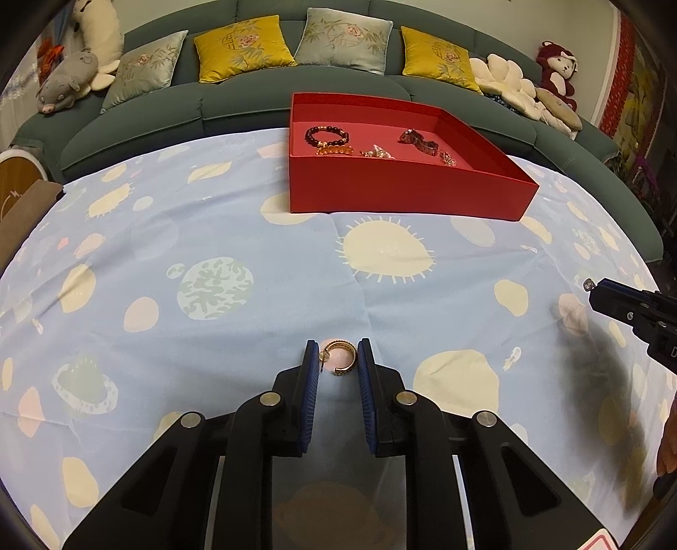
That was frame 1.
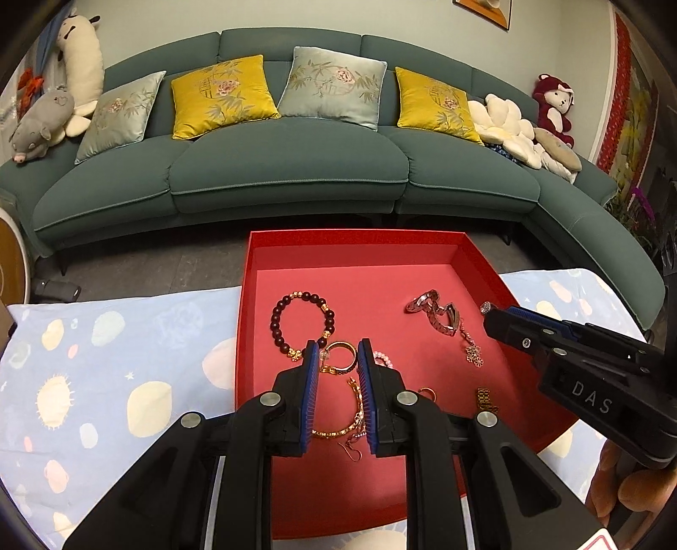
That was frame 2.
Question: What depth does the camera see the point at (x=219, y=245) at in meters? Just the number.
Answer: 0.893

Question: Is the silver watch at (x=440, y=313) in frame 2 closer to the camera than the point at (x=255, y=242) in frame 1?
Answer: no

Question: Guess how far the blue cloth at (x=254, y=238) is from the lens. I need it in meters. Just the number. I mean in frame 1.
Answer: 0.179

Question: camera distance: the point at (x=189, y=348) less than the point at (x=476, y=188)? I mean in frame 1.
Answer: yes

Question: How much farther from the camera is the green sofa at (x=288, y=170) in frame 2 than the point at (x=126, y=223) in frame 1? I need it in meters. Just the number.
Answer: 0.455

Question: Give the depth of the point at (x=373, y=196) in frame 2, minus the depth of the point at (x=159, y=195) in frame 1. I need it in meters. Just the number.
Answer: 0.552

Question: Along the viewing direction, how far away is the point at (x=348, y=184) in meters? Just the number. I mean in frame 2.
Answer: 0.696

